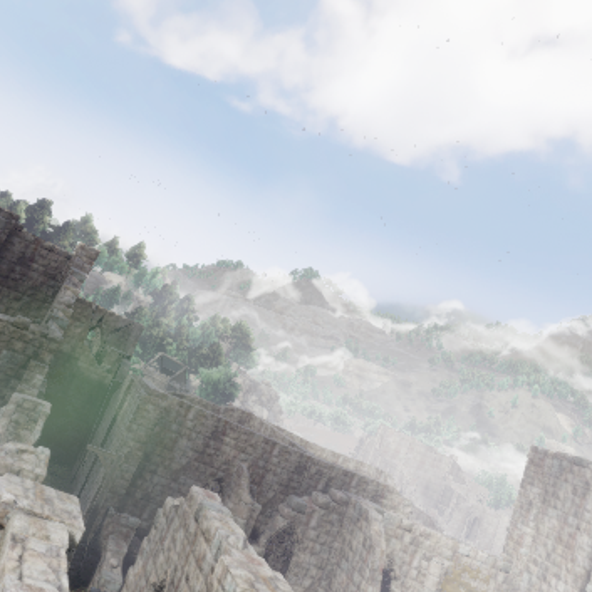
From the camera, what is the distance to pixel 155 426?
26.3 meters

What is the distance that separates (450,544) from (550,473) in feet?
21.8

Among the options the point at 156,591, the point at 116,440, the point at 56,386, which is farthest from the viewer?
the point at 56,386

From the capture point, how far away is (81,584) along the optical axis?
70.3 feet

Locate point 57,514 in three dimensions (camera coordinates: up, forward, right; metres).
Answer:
(-3.24, 8.11, -3.63)

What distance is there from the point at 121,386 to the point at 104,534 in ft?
39.6

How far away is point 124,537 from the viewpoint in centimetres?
2227

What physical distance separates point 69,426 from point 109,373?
449 centimetres

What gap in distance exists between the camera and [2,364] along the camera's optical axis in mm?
21170

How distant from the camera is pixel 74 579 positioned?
70.4ft

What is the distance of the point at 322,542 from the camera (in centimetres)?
2575

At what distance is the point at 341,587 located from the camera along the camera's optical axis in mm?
24609

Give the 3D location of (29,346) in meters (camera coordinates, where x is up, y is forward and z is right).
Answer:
(-2.03, 21.58, -11.17)

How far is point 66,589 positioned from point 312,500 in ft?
68.7

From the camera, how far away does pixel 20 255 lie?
29.6m

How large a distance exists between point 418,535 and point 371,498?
13.6 feet

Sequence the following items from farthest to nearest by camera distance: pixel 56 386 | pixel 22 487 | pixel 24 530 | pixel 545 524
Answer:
pixel 56 386, pixel 545 524, pixel 22 487, pixel 24 530

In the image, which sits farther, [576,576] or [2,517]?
[576,576]

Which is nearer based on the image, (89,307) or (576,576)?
(576,576)

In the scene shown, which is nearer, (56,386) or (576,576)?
(576,576)

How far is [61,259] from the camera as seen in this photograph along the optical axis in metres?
30.5

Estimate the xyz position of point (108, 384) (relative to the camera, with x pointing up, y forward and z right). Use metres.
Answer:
(-6.31, 38.55, -13.84)

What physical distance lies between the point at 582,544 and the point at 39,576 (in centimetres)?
2754
